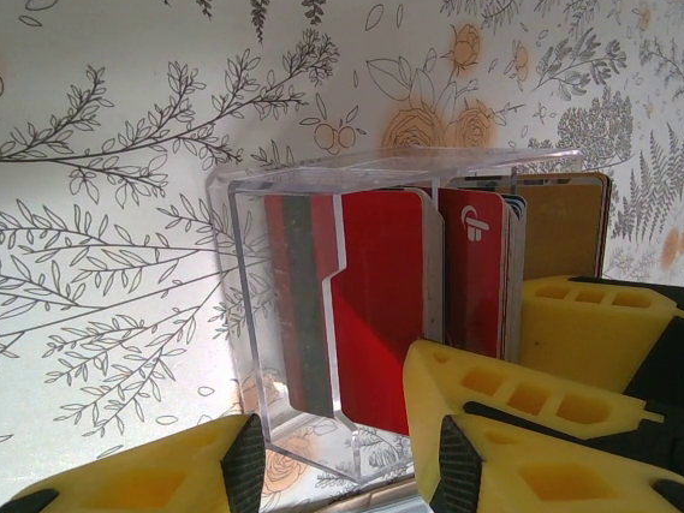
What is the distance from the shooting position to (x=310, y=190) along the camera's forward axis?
14.8cm

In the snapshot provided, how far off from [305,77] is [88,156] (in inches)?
3.02

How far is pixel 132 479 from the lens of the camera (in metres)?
0.069

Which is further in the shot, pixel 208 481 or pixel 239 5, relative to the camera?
pixel 239 5

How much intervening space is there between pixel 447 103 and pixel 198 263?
0.133m

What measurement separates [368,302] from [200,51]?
0.093 m

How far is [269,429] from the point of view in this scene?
186 mm

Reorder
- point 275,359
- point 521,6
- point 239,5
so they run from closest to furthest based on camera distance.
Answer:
point 239,5
point 275,359
point 521,6

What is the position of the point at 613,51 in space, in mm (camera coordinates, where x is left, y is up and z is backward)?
(-173, 131, -296)

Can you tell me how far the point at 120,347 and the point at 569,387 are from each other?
127 millimetres

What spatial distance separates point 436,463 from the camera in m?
0.114

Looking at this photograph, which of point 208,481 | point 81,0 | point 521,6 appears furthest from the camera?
point 521,6

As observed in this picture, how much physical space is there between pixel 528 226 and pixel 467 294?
0.038m

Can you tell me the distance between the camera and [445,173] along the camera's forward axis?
14.5 cm

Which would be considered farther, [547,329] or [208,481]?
[547,329]

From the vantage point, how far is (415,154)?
186mm

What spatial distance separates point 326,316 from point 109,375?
0.070 meters

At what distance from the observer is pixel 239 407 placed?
0.581ft

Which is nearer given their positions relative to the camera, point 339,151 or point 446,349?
point 446,349

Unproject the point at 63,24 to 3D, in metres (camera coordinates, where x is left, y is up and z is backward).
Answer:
(0.071, 0.059, -0.120)

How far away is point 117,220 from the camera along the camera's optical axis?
0.450 feet

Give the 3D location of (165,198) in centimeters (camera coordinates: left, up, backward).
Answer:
(5.4, 1.8, -14.5)

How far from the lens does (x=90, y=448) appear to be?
0.145m
